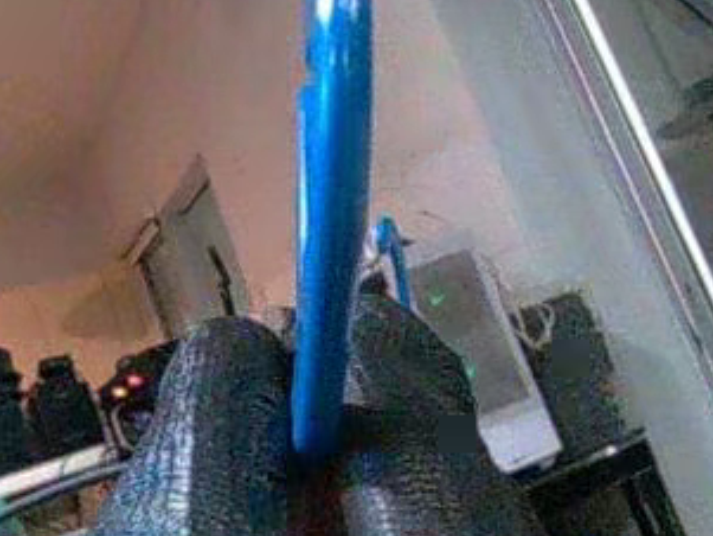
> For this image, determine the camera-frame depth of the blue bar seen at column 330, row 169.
About 6.0 centimeters
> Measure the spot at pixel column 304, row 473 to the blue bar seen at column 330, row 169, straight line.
About 2.4 centimeters
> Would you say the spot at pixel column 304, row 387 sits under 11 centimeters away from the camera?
Yes
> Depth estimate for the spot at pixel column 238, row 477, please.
About 6.4 centimeters
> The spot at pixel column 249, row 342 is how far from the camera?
About 7.7 centimeters
